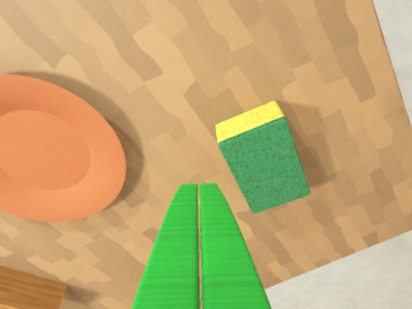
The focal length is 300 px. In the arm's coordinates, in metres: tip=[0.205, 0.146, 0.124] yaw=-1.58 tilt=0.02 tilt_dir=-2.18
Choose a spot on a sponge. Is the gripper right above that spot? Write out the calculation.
Sponge: at (263, 157)
Where the gripper would land: (193, 66)
Error right in the image ≈ 0.059 m
Error up in the image ≈ -0.069 m
Image right, in the arm's axes = (cos(yaw), sin(yaw)) = (cos(-1.58), sin(-1.58)) = (-0.009, -1.000)
Image up, in the arm's axes = (-sin(yaw), cos(yaw)) = (1.000, -0.009)
Move = error right × image right + error up × image up = 0.059 × (-0.009, -1.000) + (-0.069) × (1.000, -0.009) = (-0.070, -0.058) m
Goal = tip + move = (0.205, 0.146) + (-0.070, -0.058) = (0.135, 0.088) m
Length of the move = √((-0.070)² + (-0.058)²) = 0.091 m
Lined up (within 0.02 m)? 0.091 ≥ 0.02, so no
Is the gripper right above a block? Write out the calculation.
Block: at (28, 290)
Where the gripper would land: (193, 66)
Error right in the image ≈ -0.216 m
Error up in the image ≈ -0.275 m
Image right, in the arm's axes = (cos(yaw), sin(yaw)) = (cos(-1.58), sin(-1.58)) = (-0.009, -1.000)
Image up, in the arm's axes = (-sin(yaw), cos(yaw)) = (1.000, -0.009)
Move = error right × image right + error up × image up = -0.216 × (-0.009, -1.000) + (-0.275) × (1.000, -0.009) = (-0.273, 0.218) m
Goal = tip + move = (0.205, 0.146) + (-0.273, 0.218) = (-0.068, 0.364) m
Length of the move = √((-0.273)² + 0.218²) = 0.349 m
Lined up (within 0.02 m)? 0.349 ≥ 0.02, so no
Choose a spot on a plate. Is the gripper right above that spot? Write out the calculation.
Plate: at (55, 152)
Where the gripper would land: (193, 66)
Error right in the image ≈ -0.134 m
Error up in the image ≈ -0.079 m
Image right, in the arm's axes = (cos(yaw), sin(yaw)) = (cos(-1.58), sin(-1.58)) = (-0.009, -1.000)
Image up, in the arm's axes = (-sin(yaw), cos(yaw)) = (1.000, -0.009)
Move = error right × image right + error up × image up = -0.134 × (-0.009, -1.000) + (-0.079) × (1.000, -0.009) = (-0.078, 0.135) m
Goal = tip + move = (0.205, 0.146) + (-0.078, 0.135) = (0.127, 0.281) m
Length of the move = √((-0.078)² + 0.135²) = 0.156 m
Lined up (within 0.02 m)? 0.156 ≥ 0.02, so no
